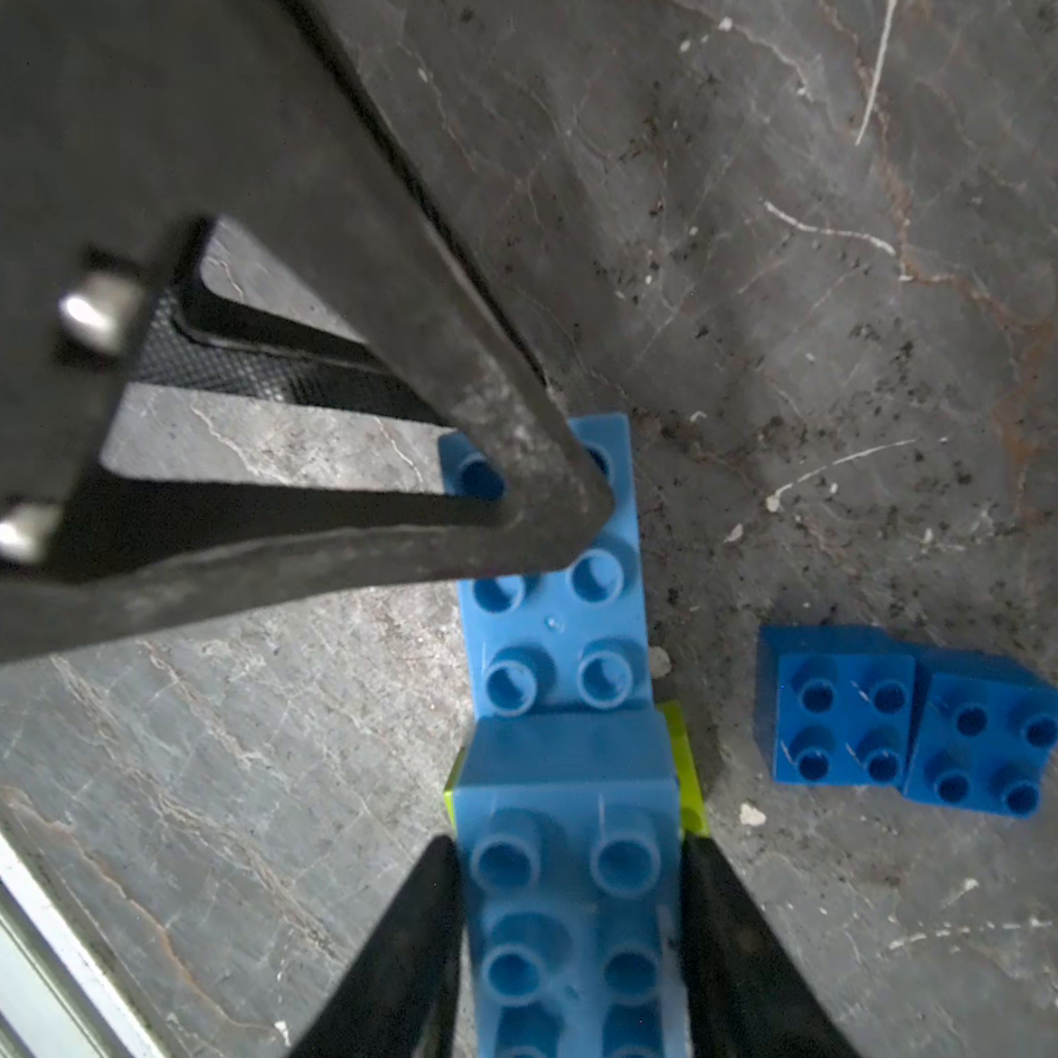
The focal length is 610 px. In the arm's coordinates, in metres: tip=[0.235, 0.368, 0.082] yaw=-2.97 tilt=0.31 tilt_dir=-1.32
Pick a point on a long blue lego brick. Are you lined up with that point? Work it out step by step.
Long blue lego brick: at (554, 630)
Spot straight below the gripper: (586, 864)
Error right in the picture ≈ -0.006 m
Error up in the picture ≈ 0.032 m
Picture right, in the arm's axes = (cos(yaw), sin(yaw)) = (cos(-2.97), sin(-2.97)) = (-0.985, -0.171)
Picture up, in the arm's axes = (-sin(yaw), cos(yaw)) = (0.171, -0.985)
Move = error right × picture right + error up × picture up = -0.006 × (-0.985, -0.171) + 0.032 × (0.171, -0.985) = (0.011, -0.030) m
Target = tip + move = (0.235, 0.368) + (0.011, -0.030) = (0.246, 0.338) m
Length of the move = √(0.011² + (-0.030)²) = 0.032 m
Lined up (within 0.02 m)? 0.032 ≥ 0.02, so no
